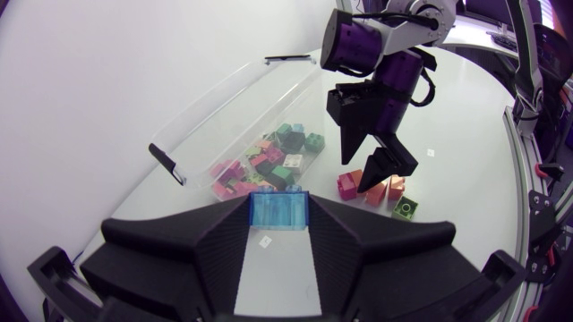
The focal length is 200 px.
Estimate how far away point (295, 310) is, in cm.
20.1
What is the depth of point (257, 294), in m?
0.231
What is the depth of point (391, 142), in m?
0.211
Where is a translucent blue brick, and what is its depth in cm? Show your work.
Pixel: (280, 211)
Opposite edges: (278, 191), (278, 230)
Size in pixels = 230 - 191 = 39 px
Physical size ≈ 2.1 cm
Distance from the camera = focal length · physical size / size in pixels = 200 · 2.1 / 39 = 10.8 cm
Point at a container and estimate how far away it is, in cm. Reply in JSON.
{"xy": [224, 97], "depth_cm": 37.7}
